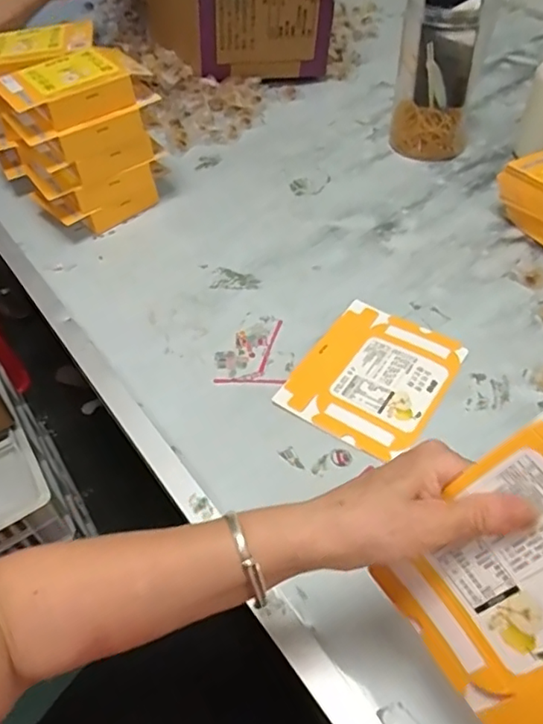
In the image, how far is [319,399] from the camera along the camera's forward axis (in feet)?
1.852

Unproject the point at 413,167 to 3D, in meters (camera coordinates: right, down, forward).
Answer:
(0.204, -0.280, 0.824)

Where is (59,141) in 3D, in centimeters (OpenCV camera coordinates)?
(-24.8, -25.7, 65.9)

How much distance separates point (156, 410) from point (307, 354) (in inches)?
6.52

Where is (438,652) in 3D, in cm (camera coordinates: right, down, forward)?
(9.8, 17.1, 34.0)

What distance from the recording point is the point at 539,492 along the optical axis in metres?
0.297

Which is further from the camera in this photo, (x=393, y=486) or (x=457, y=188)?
(x=457, y=188)

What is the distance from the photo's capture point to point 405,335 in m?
0.619

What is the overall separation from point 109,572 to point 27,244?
552 millimetres

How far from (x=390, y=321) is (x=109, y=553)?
0.407 m

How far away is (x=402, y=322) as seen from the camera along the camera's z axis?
0.632 metres

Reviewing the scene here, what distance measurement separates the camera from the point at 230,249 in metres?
0.729

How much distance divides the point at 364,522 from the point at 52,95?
591 millimetres

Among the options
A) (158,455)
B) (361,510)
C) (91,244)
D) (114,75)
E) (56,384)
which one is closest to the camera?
(361,510)

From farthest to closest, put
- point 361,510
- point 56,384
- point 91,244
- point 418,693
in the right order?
point 56,384 > point 91,244 > point 418,693 > point 361,510

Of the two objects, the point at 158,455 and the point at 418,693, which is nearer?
the point at 418,693

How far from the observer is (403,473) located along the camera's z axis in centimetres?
31.5

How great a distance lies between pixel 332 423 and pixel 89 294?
34.5 centimetres

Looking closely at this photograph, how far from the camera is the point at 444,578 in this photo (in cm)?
33.4

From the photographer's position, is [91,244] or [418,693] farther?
[91,244]

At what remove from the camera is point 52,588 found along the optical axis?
31.8cm

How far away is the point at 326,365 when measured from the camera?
593 millimetres

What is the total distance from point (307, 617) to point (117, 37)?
3.270ft
